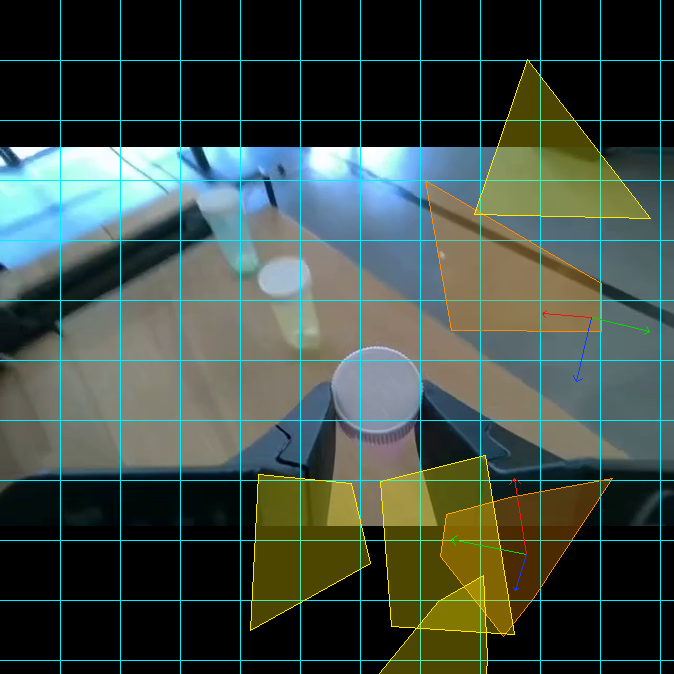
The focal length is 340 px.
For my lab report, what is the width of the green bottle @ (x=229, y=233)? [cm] ~2.4 cm
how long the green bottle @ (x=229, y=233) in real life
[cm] ~6.5 cm
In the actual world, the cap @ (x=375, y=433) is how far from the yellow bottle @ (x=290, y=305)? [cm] ~10.3 cm
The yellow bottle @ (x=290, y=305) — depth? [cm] ~17.9 cm
